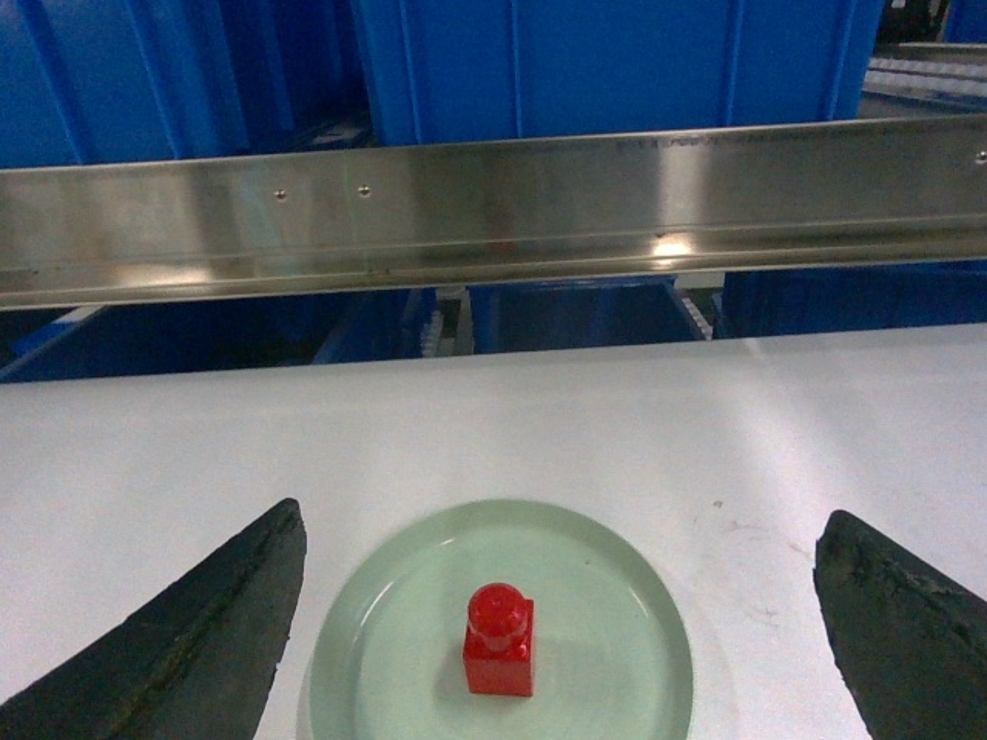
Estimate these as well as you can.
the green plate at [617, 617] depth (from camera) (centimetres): 32.4
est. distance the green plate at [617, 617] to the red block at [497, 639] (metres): 0.083
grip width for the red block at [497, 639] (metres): 0.031
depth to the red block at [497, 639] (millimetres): 271
